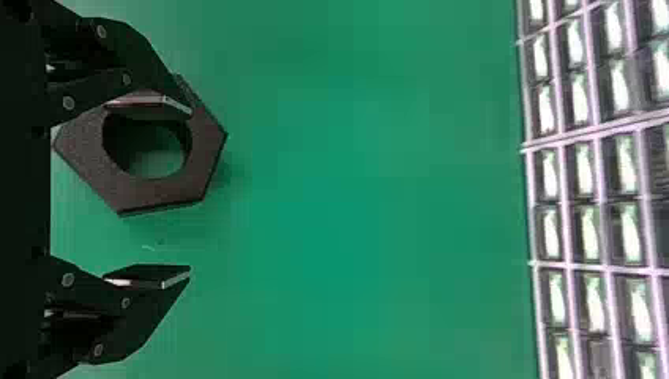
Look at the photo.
Give me the range from the camera to the point at (398, 71). Report lengths in cm.
42.0
Is the point at (226, 169) nearer to the camera than the point at (537, 330), or the other way round?
point at (226, 169)
is the point at (161, 234) behind the point at (491, 240) depth-wise
no
Please compute the straight-line distance between the point at (537, 330) and the point at (398, 71). Report lengths in cm.
39.2
Depth to the point at (347, 60), please. Report lengths in cm.
40.0
Roughly how far is the point at (161, 234) from the point at (347, 60) in the actual scene? Report lengths in cm.
27.6
